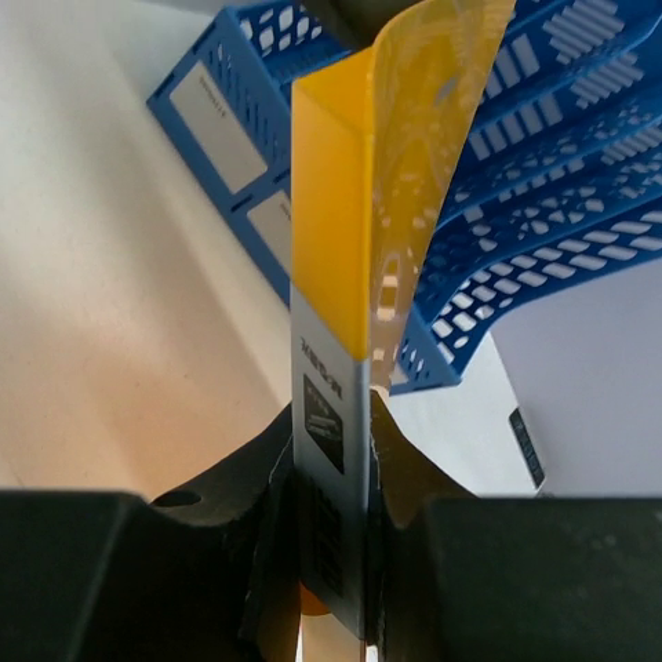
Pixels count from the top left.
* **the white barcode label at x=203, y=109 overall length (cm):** 9
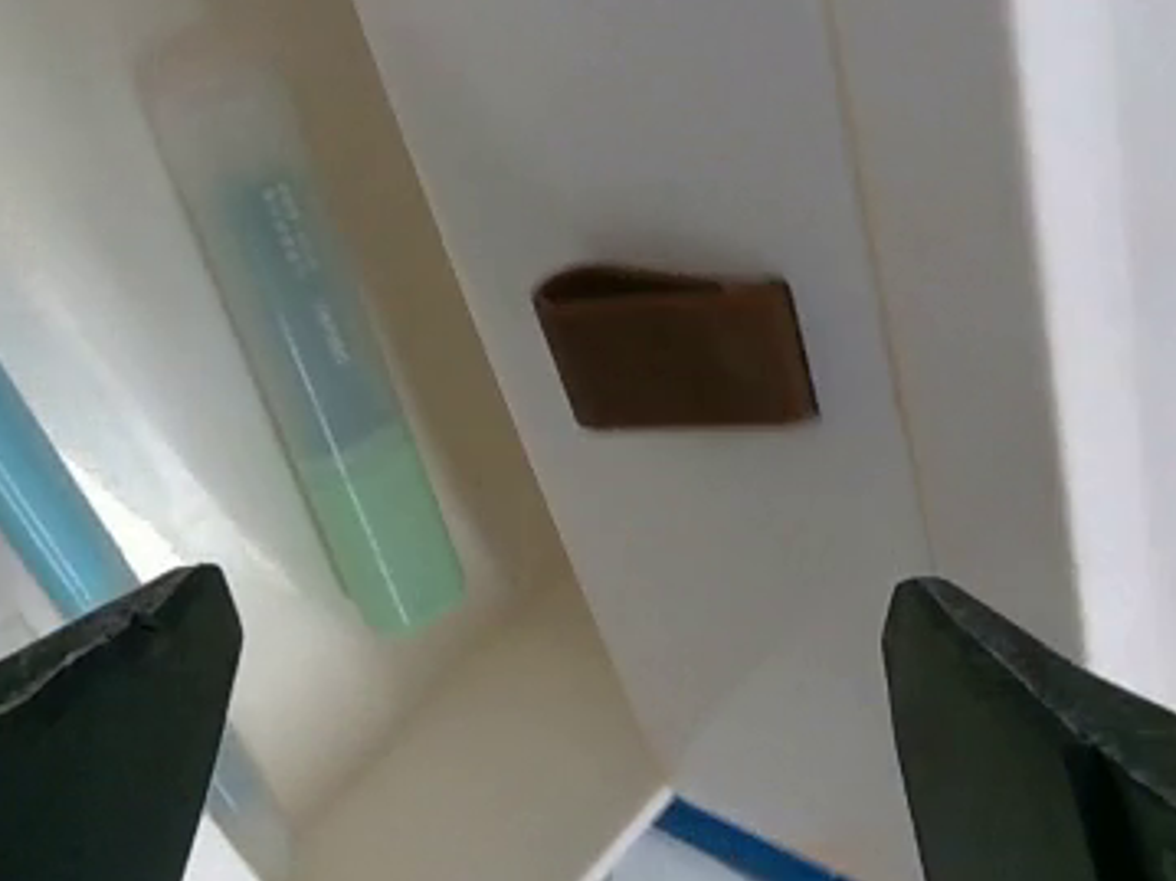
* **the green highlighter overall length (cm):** 13
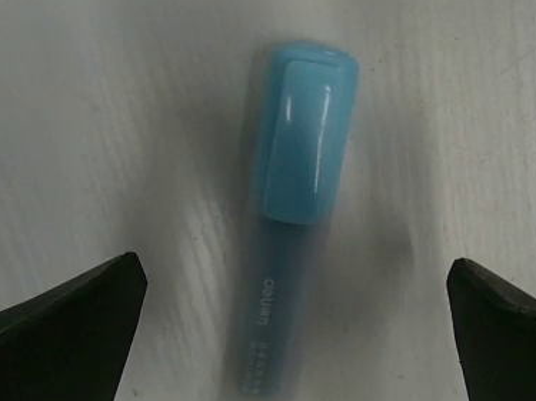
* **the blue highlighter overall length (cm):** 10
